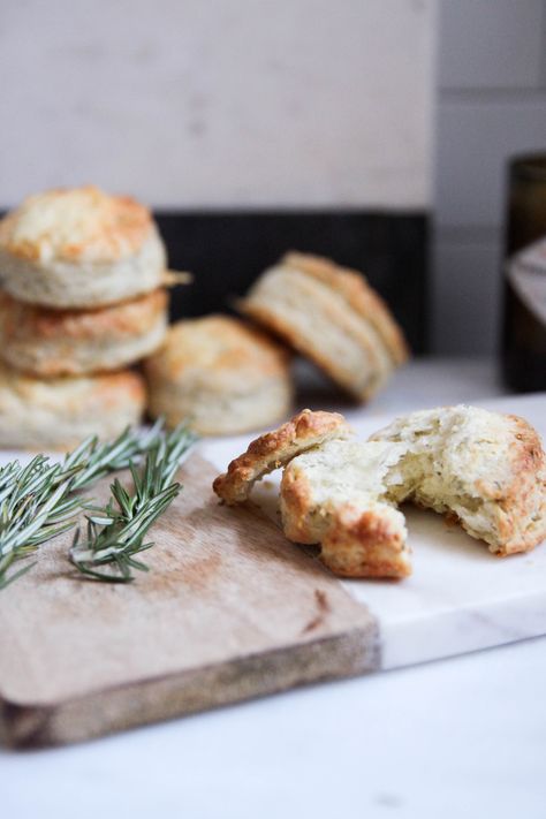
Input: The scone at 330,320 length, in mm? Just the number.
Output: 69
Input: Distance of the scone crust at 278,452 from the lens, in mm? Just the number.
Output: 478
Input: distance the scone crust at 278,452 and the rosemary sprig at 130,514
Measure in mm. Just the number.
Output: 50
